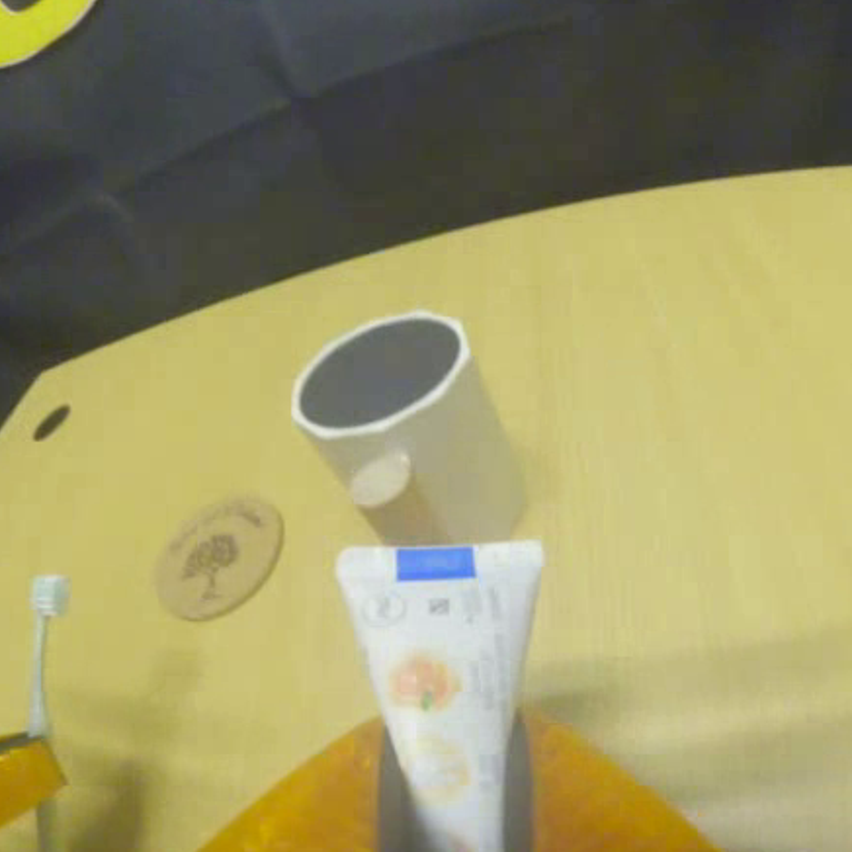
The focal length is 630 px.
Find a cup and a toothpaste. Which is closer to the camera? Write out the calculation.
Cup: at (411, 428), depth ≈ 22.1 cm
Toothpaste: at (442, 692), depth ≈ 12.2 cm
Comparison: 12.2 < 22.1
Closer to the camera: toothpaste
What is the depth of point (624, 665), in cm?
22.1
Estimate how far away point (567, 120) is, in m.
0.492
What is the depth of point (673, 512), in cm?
25.9
